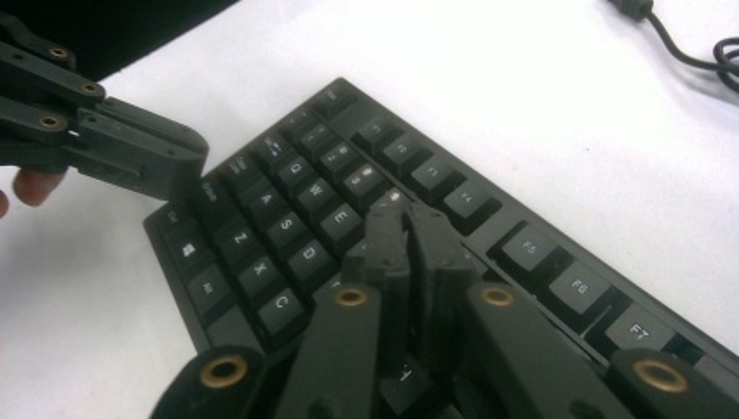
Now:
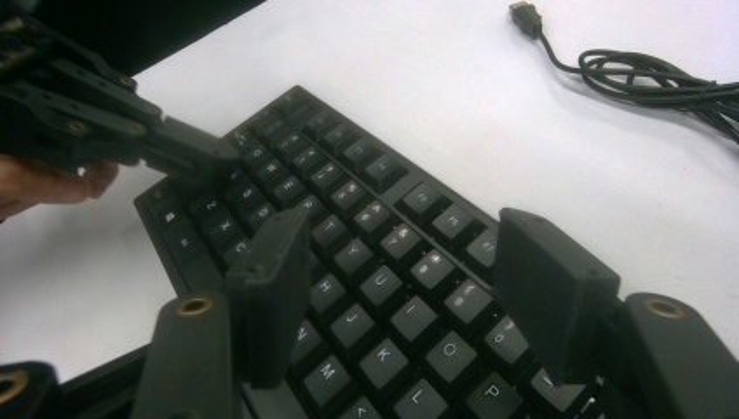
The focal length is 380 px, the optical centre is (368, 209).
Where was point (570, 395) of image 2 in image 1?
out of view
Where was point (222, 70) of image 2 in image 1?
[244, 54]
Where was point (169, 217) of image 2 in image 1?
[188, 250]
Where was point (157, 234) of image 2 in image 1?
[174, 272]
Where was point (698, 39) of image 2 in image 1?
out of view
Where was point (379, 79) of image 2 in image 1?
[438, 70]
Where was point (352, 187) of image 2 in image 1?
hidden
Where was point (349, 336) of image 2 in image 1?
out of view
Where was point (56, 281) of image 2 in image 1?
[53, 320]
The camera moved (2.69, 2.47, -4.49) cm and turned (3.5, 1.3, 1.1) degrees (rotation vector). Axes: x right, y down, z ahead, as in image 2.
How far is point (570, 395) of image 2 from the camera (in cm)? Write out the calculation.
In image 1: out of view, so can't triangulate
Depth ≈ 11.4 cm
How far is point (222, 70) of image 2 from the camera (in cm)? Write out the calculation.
In image 1: (244, 54)
Lens distortion: small
Corrected for the turn = (244, 54) rotated by (-3.5, -1.3, -1.1) degrees = (235, 82)
Shift in x = 235 - 222 = 13 px
Pixels from centre = 235 - 368 = -133 px
Depth = (focal length · move right - pixels from centre · move ahead) / shift = (380 · 2.69 - (-133) · (-4.49)) / 13 = (1022.2 - 597.17) / 13 = 425.03 / 13 = 32.7 cm
